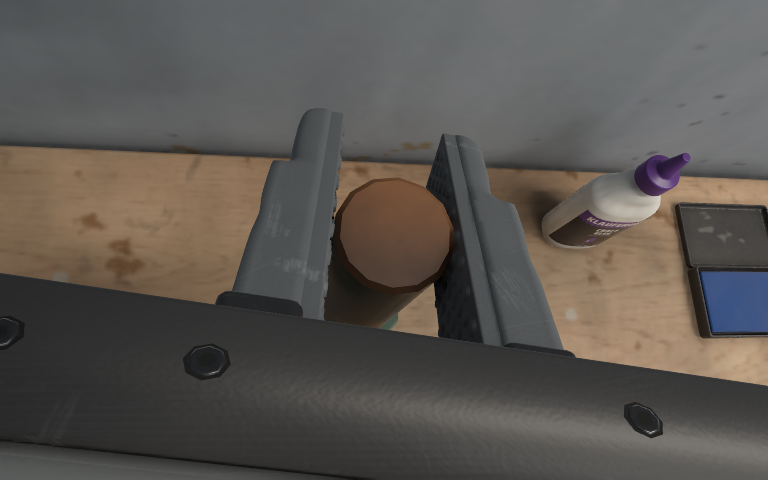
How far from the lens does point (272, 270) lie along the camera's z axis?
3.55 inches

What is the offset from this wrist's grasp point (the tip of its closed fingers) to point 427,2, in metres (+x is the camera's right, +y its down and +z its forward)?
(0.026, -0.124, 0.194)

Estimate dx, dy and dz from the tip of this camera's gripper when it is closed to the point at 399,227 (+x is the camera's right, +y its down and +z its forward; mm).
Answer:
(3, 20, -39)

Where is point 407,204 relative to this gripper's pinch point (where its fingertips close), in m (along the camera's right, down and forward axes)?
(0.004, 0.016, -0.037)

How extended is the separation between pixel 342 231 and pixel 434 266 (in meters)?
0.02

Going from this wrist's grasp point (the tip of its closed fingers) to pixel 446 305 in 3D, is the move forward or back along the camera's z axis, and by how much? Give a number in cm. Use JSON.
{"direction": "back", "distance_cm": 3.7}

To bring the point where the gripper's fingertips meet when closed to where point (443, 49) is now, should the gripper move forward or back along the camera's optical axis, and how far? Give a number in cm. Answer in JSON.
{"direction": "forward", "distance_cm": 24.0}

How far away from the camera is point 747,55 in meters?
0.41

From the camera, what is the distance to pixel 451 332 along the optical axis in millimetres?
106

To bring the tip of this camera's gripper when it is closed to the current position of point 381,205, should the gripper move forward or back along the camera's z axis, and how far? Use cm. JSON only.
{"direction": "back", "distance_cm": 3.8}

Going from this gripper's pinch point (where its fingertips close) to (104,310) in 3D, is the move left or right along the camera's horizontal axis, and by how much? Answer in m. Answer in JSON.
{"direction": "left", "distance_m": 0.031}

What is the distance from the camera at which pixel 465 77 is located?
425 mm

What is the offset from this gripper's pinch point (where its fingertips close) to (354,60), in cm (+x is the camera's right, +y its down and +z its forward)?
(-2.2, -10.6, 24.9)

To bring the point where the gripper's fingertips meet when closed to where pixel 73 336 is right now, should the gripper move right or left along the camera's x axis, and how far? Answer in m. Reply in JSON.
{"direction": "left", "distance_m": 0.033}

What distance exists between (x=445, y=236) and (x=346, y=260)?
0.068ft

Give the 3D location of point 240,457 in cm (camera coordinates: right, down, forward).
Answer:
(-1.3, 2.0, 5.2)

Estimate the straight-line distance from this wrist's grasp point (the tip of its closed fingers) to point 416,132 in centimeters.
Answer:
36.5

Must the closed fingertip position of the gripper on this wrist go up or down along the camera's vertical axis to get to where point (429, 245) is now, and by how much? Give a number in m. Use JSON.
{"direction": "down", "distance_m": 0.024}

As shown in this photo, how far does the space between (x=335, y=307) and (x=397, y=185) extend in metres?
0.04

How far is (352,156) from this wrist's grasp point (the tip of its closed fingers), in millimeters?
406
